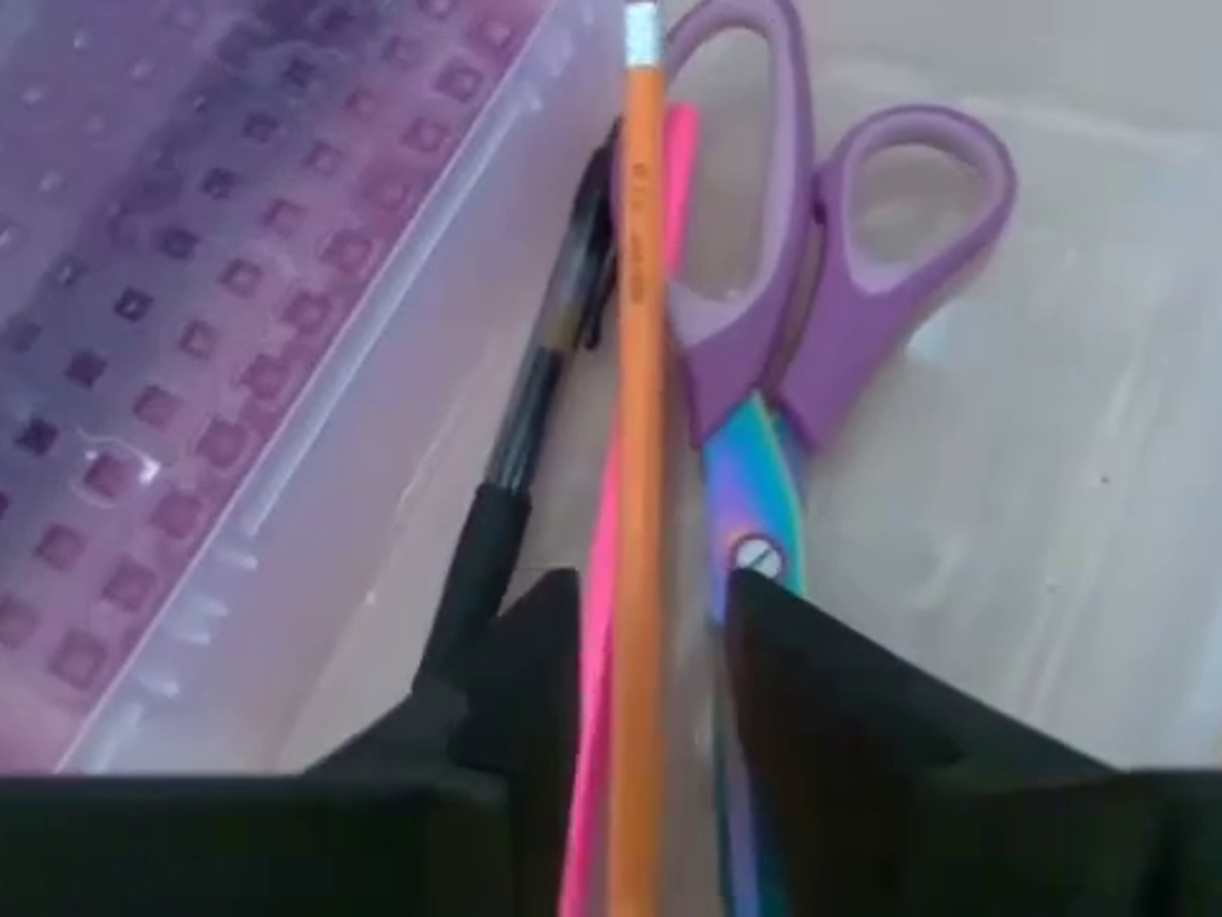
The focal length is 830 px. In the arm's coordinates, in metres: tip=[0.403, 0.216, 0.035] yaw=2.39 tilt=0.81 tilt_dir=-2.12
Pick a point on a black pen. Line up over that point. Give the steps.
Black pen: at (538, 383)
Going straight down, the gripper lands at: (681, 652)
Error right in the image: about -0.024 m
Error up in the image: about 0.052 m
Image right, in the arm's axes = (cos(yaw), sin(yaw)) = (cos(2.39), sin(2.39)) = (-0.731, 0.683)
Image up, in the arm's axes = (-sin(yaw), cos(yaw)) = (-0.683, -0.731)
Move = error right * image right + error up * image up = -0.024 * (-0.731, 0.683) + 0.052 * (-0.683, -0.731) = (-0.018, -0.054) m
Target = tip + move = (0.403, 0.216) + (-0.018, -0.054) = (0.385, 0.162) m
Distance to move = sqrt((-0.018)^2 + (-0.054)^2) = 0.057 m
Already lined up (within 0.02 m)? 0.057 >= 0.02, so no
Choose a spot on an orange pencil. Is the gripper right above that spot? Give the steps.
Orange pencil: at (640, 383)
Going straight down, the gripper lands at: (681, 652)
Error right in the image: about -0.003 m
Error up in the image: about 0.043 m
Image right, in the arm's axes = (cos(yaw), sin(yaw)) = (cos(2.39), sin(2.39)) = (-0.731, 0.683)
Image up, in the arm's axes = (-sin(yaw), cos(yaw)) = (-0.683, -0.731)
Move = error right * image right + error up * image up = -0.003 * (-0.731, 0.683) + 0.043 * (-0.683, -0.731) = (-0.027, -0.033) m
Target = tip + move = (0.403, 0.216) + (-0.027, -0.033) = (0.376, 0.183) m
Distance to move = sqrt((-0.027)^2 + (-0.033)^2) = 0.043 m
Lined up (within 0.02 m)? 0.043 >= 0.02, so no
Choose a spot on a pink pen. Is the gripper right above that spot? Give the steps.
Pink pen: at (599, 666)
Going straight down, the gripper lands at: (681, 652)
Error right in the image: about -0.013 m
Error up in the image: about -0.002 m
Image right, in the arm's axes = (cos(yaw), sin(yaw)) = (cos(2.39), sin(2.39)) = (-0.731, 0.683)
Image up, in the arm's axes = (-sin(yaw), cos(yaw)) = (-0.683, -0.731)
Move = error right * image right + error up * image up = -0.013 * (-0.731, 0.683) + (-0.002) * (-0.683, -0.731) = (0.011, -0.007) m
Target = tip + move = (0.403, 0.216) + (0.011, -0.007) = (0.414, 0.209) m
Distance to move = sqrt(0.011^2 + (-0.007)^2) = 0.013 m
Lined up (within 0.02 m)? 0.013 < 0.02, so yes
